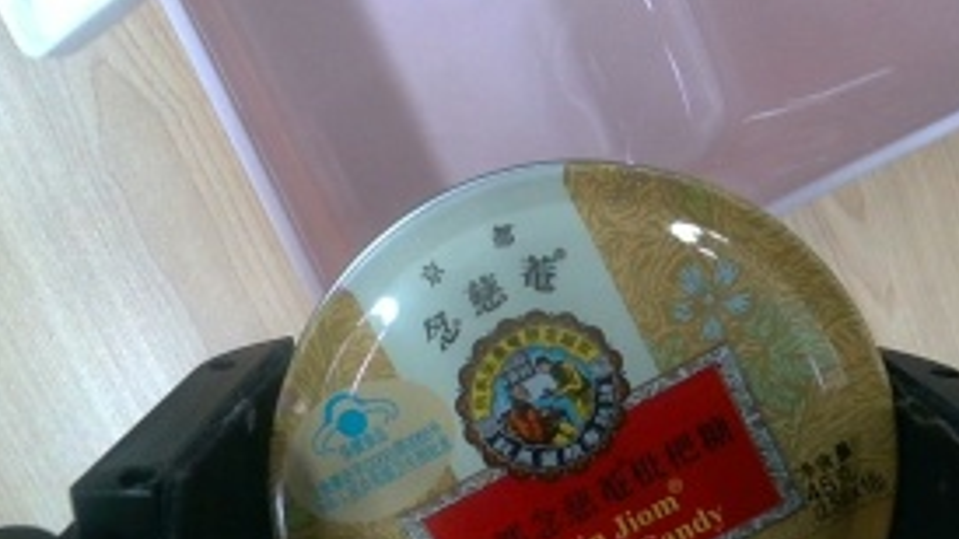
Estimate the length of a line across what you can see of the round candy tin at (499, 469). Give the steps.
True size ≈ 6.5 cm
Edges: (274, 469), (894, 469)
Size in the image = 894 - 274 = 620 px
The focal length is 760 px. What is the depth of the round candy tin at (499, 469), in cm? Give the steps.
Distance = focal length · true size / size in the image = 760 · 6.5 / 620 = 8.0 cm
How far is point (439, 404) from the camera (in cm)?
7.6
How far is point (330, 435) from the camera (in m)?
0.076
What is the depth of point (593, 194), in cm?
7.3
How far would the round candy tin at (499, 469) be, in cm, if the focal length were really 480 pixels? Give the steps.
Distance = focal length · true size / size in the image = 480 · 6.5 / 620 = 5.0 cm
